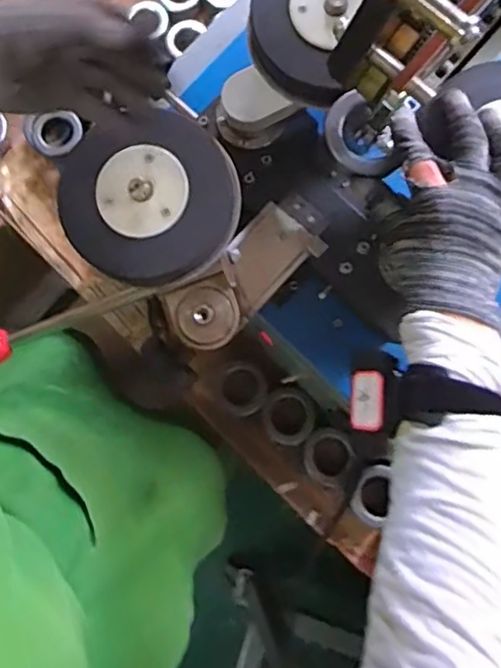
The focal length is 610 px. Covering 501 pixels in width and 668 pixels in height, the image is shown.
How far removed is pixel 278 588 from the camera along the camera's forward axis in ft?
4.931

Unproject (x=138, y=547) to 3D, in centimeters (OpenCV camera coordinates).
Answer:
(-10.3, 17.7, 59.8)

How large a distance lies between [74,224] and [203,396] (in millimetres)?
424

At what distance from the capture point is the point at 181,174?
0.442m

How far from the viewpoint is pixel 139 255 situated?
45.0 centimetres

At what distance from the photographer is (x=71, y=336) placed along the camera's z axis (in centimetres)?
97.2

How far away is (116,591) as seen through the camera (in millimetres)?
535

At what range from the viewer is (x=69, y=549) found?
508 mm

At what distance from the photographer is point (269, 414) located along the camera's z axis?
0.828 m

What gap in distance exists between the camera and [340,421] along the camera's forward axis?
812mm

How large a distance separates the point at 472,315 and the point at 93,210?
0.910 ft

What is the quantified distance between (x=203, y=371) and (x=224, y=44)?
40.7 cm

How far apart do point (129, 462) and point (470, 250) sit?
1.523 feet

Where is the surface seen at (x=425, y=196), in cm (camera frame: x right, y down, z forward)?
(11.7, -9.6, 40.1)

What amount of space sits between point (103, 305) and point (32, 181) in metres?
0.406

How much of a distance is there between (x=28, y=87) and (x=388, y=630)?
373 mm

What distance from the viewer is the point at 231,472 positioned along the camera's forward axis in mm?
969

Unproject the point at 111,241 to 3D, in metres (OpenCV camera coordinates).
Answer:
(-0.107, -0.074, 0.451)
